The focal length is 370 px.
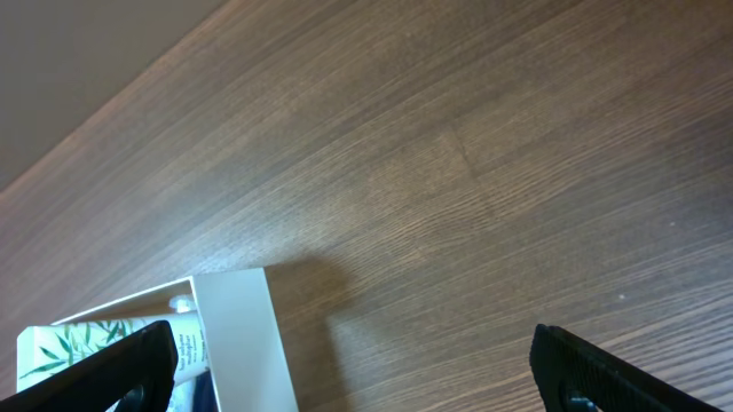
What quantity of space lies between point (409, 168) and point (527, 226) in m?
0.118

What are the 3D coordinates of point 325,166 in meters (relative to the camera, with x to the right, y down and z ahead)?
(-0.039, -0.040, 0.388)

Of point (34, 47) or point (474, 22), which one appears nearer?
point (474, 22)

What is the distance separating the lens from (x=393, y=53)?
1.233ft

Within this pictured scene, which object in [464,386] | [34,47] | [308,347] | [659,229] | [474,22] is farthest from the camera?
[34,47]

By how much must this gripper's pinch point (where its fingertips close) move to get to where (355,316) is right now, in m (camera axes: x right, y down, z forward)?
(-0.007, 0.075, 0.269)

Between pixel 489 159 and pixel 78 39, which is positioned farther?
pixel 78 39

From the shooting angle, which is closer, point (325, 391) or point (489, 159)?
point (489, 159)

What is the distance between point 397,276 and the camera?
353 mm

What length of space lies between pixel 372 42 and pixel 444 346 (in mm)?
306

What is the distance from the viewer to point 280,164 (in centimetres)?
40.7

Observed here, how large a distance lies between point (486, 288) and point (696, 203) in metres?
0.172

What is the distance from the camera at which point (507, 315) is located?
0.319 metres

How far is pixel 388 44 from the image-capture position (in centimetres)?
37.8

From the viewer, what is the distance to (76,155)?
0.519 metres

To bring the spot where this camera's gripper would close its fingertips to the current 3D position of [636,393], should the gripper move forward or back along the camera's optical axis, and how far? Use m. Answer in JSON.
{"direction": "back", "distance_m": 0.033}

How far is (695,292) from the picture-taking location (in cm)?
27.8

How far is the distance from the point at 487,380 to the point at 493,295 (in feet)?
0.239

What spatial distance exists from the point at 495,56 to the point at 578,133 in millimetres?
102

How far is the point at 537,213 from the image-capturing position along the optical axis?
31.9 centimetres

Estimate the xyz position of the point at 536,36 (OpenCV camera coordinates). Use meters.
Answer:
(0.156, -0.152, 0.332)

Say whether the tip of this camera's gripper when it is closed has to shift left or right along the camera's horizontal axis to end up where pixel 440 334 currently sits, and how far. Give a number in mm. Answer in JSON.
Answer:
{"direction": "right", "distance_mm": 70}

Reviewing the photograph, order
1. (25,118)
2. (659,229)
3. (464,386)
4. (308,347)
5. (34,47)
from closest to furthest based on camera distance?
(659,229) → (464,386) → (308,347) → (34,47) → (25,118)

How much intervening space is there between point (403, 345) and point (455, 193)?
0.149m

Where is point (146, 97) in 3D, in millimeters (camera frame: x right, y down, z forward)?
(-285, -140, 484)

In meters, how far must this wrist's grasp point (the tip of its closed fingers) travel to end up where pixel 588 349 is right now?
0.050

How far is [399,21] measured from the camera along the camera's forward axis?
0.377 m
